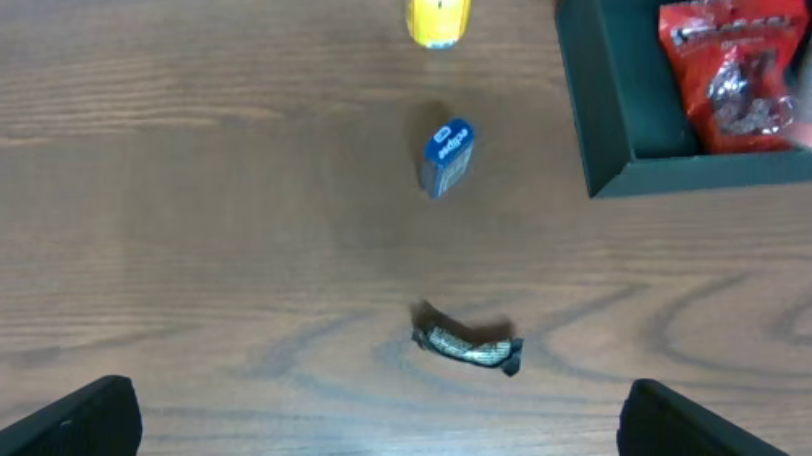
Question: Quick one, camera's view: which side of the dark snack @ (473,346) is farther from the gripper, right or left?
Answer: right

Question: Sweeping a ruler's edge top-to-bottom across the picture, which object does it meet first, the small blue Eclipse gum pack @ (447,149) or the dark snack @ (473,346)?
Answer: the small blue Eclipse gum pack

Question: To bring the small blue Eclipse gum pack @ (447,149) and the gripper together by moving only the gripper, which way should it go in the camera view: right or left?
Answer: right

